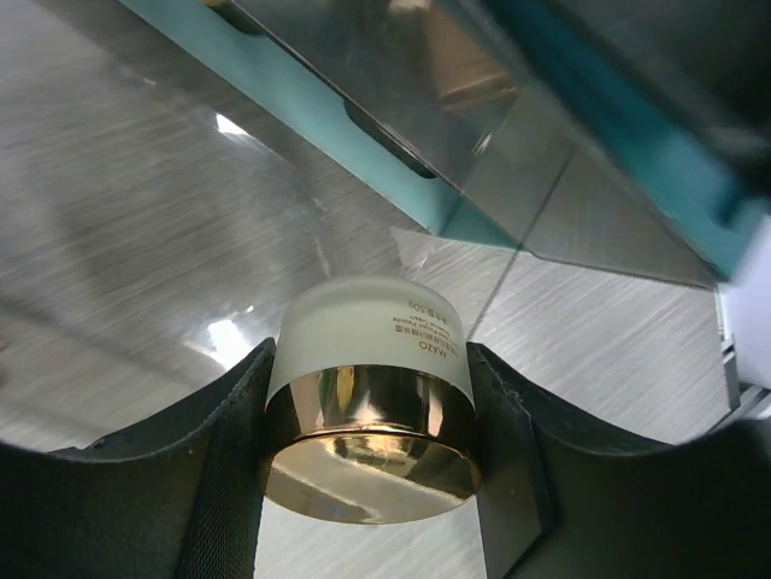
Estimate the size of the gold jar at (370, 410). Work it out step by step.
Actual span ≈ 6.4 cm
Opposite edges: (370, 279), (370, 524)
Span in pixels = 524 − 279 = 245 px
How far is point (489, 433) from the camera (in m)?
0.108
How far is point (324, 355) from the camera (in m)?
0.109
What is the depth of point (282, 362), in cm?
11.8
